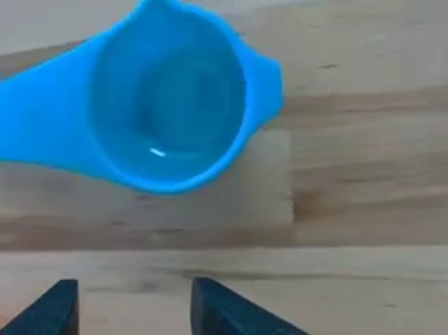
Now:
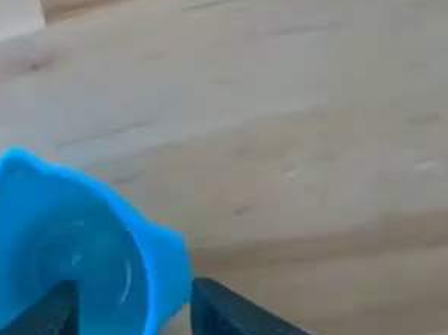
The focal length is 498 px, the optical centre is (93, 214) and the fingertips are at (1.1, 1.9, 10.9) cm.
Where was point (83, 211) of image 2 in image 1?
[202, 50]
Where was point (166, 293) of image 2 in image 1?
[259, 111]
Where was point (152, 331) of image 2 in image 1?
[240, 141]
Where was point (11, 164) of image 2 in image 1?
[153, 1]
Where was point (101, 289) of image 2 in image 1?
[203, 120]
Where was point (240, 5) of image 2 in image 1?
out of view
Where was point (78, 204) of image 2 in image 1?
[200, 42]
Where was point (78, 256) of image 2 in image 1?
[191, 89]
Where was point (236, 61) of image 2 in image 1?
out of view
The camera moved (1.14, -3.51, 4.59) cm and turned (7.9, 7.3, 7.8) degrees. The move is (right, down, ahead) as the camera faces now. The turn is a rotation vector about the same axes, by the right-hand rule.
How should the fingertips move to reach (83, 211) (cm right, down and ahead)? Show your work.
Match in image 1: (202, 50)
Lens distortion: small
Without the rotation = (202, 50) rotated by (-7.9, -7.3, -7.8) degrees = (117, 117)
Shift in y = 117 - 211 = -94 px
Pixels from centre = 117 - 214 = -97 px
Depth = (focal length · move down - pixels from centre · move ahead) / shift = (498 · (-3.51) - (-97) · 4.59) / (-94) = (-1747.98 - (-445.23)) / (-94) = -1302.75 / (-94) = 13.9 cm
Right of the camera = (x - centre x) · depth / focal length = (83 - 93) · 13.9 / 498 = -0.3 cm
Down from the camera = (y - centre y) · depth / focal length = (211 - 214) · 13.9 / 498 = -0.1 cm
Offset = (right, down, depth) - fingertips = (-0.3, -0.1, 13.9) - (1.1, 1.9, 10.9) = (-1.4, -2.0, 3.0) cm
Between the fingers? no
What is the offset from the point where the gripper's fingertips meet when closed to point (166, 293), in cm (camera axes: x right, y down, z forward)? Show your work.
Match in image 1: (259, 111)
Lens distortion: small
Without the rotation = (259, 111) rotated by (-7.9, -7.3, -7.8) degrees = (178, 167)
Shift in y = 167 - 293 = -126 px
Pixels from centre = 167 - 214 = -47 px
Depth = (focal length · move down - pixels from centre · move ahead) / shift = (498 · (-3.51) - (-47) · 4.59) / (-126) = (-1747.98 - (-215.73)) / (-126) = -1532.25 / (-126) = 12.2 cm
Right of the camera = (x - centre x) · depth / focal length = (166 - 93) · 12.2 / 498 = 1.8 cm
Down from the camera = (y - centre y) · depth / focal length = (293 - 214) · 12.2 / 498 = 1.9 cm
Offset = (right, down, depth) - fingertips = (1.8, 1.9, 12.2) - (1.1, 1.9, 10.9) = (0.7, 0.0, 1.3) cm
Between the fingers? maybe
